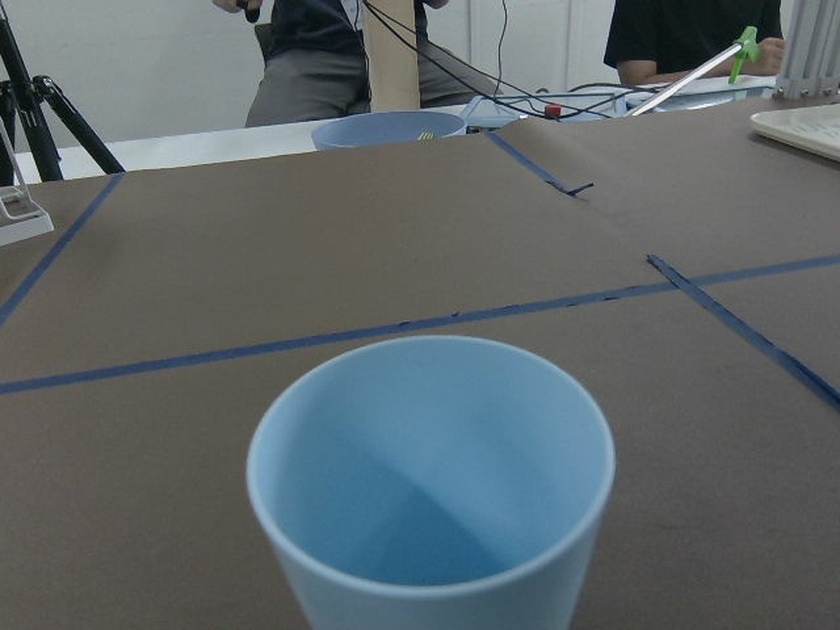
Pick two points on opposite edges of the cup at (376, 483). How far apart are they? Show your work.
Physical span ≈ 7.3 cm
Edge pixels: (247, 483), (610, 483)
Span in the image = 610 - 247 = 363 px
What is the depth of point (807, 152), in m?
0.553
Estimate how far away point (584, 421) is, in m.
0.131
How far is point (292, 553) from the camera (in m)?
0.109
